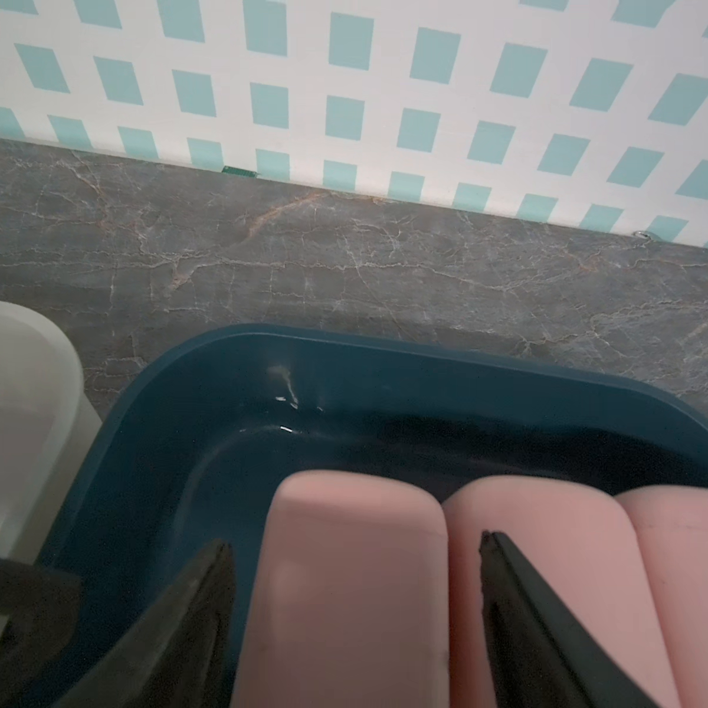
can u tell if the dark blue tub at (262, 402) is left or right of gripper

Left

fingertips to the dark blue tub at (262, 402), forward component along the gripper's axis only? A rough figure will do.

100 mm

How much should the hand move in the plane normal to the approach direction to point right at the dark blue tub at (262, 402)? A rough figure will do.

Left by 47 mm, then down by 24 mm

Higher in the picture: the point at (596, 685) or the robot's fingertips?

The robot's fingertips

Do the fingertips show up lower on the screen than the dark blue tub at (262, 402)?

Yes

